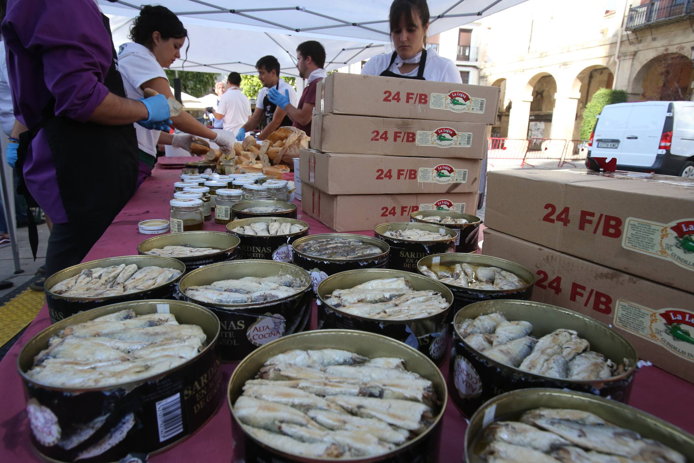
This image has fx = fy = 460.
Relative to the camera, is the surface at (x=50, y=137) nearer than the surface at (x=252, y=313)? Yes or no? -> No
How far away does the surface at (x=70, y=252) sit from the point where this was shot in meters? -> 1.33
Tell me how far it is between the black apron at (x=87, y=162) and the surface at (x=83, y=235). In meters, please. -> 0.22
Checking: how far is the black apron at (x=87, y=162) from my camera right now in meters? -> 1.29
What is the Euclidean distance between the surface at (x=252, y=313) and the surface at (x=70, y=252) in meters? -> 0.92
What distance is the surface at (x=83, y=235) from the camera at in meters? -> 1.34
